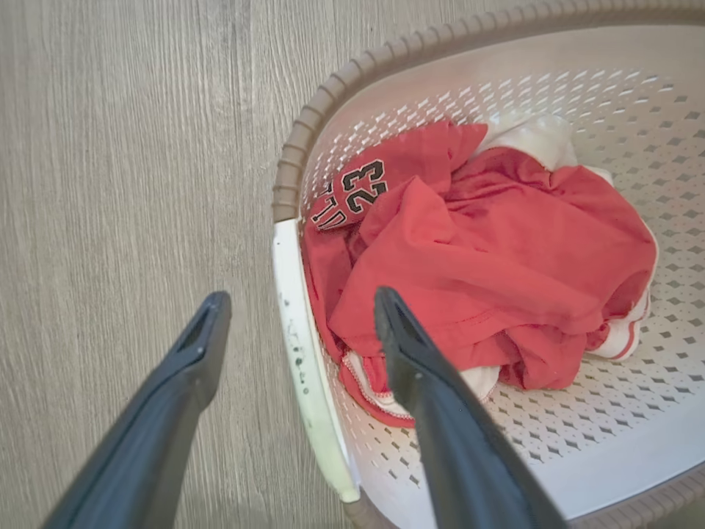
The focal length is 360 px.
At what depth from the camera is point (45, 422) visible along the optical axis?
0.838ft

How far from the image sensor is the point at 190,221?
26.9 cm

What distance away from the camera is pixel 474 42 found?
159 millimetres

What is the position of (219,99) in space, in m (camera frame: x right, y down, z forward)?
(-0.106, -0.133, 0.273)

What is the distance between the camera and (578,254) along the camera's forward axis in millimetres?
270

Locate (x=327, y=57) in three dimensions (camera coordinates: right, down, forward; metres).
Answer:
(-0.021, -0.174, 0.292)

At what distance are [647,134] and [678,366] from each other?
15.8cm

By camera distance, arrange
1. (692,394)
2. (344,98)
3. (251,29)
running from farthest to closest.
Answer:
(251,29), (692,394), (344,98)

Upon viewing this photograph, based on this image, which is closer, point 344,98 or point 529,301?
point 344,98

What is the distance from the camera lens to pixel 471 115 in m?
0.248

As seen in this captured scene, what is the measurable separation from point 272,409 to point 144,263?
0.517 ft

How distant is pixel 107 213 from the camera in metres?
0.255

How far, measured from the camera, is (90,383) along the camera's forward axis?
0.855ft

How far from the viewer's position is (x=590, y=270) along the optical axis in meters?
0.271

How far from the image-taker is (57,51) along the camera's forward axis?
0.245 m

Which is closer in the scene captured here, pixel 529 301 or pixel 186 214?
pixel 529 301

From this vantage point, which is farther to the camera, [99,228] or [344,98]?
[99,228]

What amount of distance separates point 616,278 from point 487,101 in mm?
158

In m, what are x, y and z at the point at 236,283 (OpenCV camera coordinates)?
(-0.094, 0.015, 0.282)

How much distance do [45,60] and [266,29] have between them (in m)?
0.175

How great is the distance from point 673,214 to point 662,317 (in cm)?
7.5

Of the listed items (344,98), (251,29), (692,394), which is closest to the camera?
(344,98)
